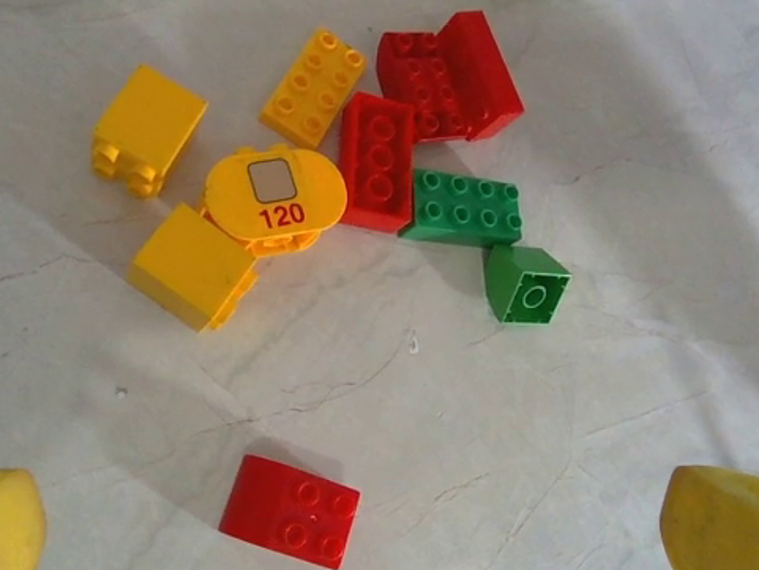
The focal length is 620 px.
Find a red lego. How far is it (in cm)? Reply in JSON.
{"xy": [283, 509], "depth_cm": 24.4}
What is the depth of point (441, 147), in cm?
34.5
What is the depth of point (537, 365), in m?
0.33
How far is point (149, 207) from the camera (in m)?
0.27
